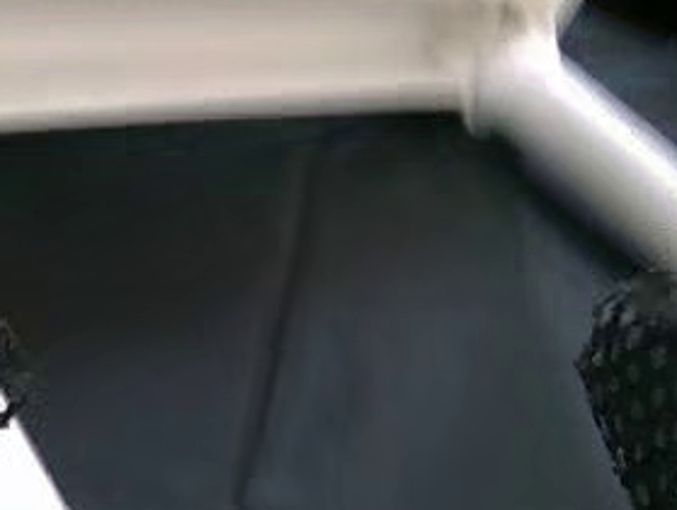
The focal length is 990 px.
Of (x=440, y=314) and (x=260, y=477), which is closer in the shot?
(x=260, y=477)

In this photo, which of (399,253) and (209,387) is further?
(399,253)

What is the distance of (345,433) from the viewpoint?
28.1 cm

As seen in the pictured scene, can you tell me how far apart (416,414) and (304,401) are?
3.7 cm

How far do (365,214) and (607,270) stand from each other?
11.0cm

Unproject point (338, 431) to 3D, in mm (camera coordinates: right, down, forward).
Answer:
(0, 50, 279)

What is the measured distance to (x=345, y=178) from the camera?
40.7 centimetres

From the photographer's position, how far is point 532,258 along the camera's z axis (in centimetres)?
41.0

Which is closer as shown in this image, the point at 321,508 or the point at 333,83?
the point at 321,508

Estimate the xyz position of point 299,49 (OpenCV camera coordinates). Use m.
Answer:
(-0.015, -0.075, 0.365)

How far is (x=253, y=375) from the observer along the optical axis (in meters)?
0.284

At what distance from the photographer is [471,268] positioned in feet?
1.267

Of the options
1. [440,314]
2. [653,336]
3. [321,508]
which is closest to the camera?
[653,336]

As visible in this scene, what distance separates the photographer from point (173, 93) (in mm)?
335

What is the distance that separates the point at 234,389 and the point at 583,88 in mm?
248

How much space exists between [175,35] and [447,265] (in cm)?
13.6

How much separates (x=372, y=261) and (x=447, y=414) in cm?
7.6

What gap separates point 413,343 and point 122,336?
102 millimetres

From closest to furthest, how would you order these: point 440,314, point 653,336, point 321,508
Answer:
point 653,336 < point 321,508 < point 440,314

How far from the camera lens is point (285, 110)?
43.3 centimetres

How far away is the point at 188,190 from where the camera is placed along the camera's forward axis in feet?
1.156

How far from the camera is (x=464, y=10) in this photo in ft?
1.367

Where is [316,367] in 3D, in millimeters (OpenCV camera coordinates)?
(-7, 34, 299)
